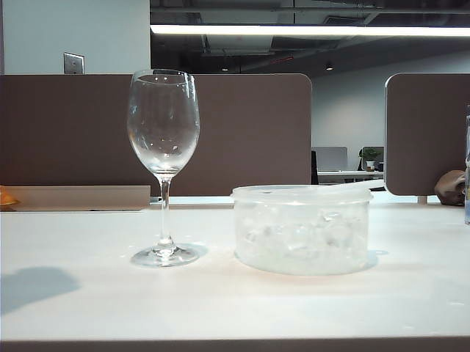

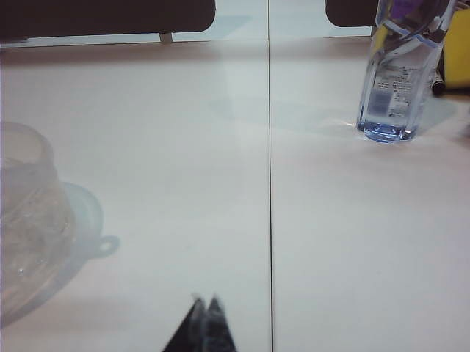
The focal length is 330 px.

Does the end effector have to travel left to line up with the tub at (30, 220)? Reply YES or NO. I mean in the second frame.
YES.
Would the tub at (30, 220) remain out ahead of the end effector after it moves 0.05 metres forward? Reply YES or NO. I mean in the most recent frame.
YES.
